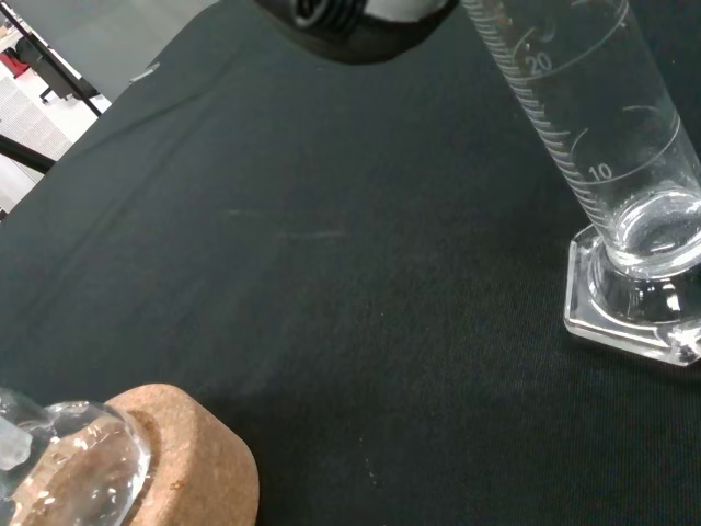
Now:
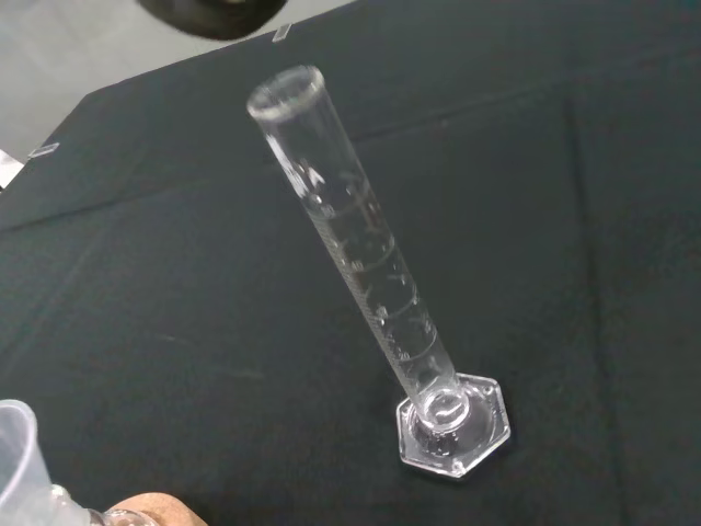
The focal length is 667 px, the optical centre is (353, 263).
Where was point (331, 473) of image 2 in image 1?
[442, 352]
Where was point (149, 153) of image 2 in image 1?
[242, 43]
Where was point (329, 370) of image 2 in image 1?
[442, 209]
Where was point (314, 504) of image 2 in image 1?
[412, 402]
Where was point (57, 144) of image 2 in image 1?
[158, 64]
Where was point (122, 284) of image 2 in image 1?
[192, 168]
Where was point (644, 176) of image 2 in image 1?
out of view
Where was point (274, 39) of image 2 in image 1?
out of view
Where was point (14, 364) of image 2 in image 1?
[69, 268]
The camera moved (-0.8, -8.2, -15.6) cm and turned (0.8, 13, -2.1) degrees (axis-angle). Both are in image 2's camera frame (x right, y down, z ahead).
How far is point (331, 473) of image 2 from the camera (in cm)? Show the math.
Match in image 1: (442, 352)
Lens distortion: small
Corrected for the turn = (442, 352) rotated by (-0.8, -13, 2.1) degrees = (287, 362)
Parallax in y = 362 − 473 = -111 px
Pixels from centre = 362 − 263 = 99 px
Depth = (focal length × move down − pixels from centre × move ahead) / parallax = (667 × (-8.2) − 99 × (-15.6)) / (-111) = (-5469.4 − (-1544.4)) / (-111) = -3925 / (-111) = 35.4 cm
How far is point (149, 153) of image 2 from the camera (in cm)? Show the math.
Match in image 1: (242, 43)
Lens distortion: small
Corrected for the turn = (242, 43) rotated by (-0.8, -13, 2.1) degrees = (87, 32)
Parallax in y = 32 − 153 = -121 px
Pixels from centre = 32 − 263 = -231 px
Depth = (focal length × move down − pixels from centre × move ahead) / parallax = (667 × (-8.2) − (-231) × (-15.6)) / (-121) = (-5469.4 − 3603.6) / (-121) = -9073 / (-121) = 75.0 cm
